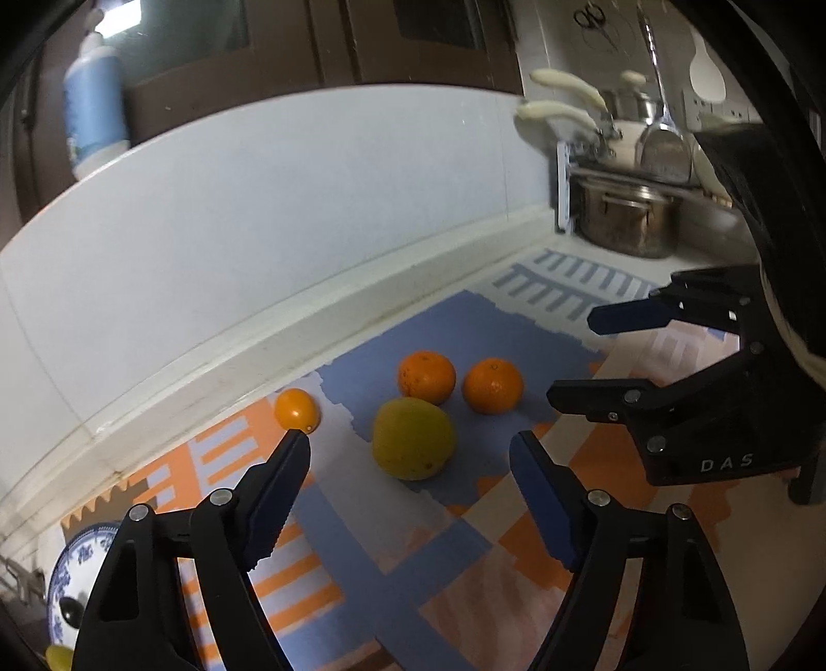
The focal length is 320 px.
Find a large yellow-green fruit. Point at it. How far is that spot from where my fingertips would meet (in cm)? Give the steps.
Where the fingertips would meet: at (409, 433), depth ≈ 13.1 cm
Large yellow-green fruit: at (414, 436), depth ≈ 16.1 cm
Forward = object depth - fingertip depth = 16.1 - 13.1 = 3.0 cm
Right of the fingertips ≈ 0.3 cm
Down from the fingertips ≈ 1.0 cm
Distance = √(forward² + right² + down²) = √(3.0² + 0.3² + 1.0²) = 3.2 cm
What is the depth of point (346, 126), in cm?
23.9
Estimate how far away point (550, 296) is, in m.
0.328
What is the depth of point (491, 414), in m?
0.210
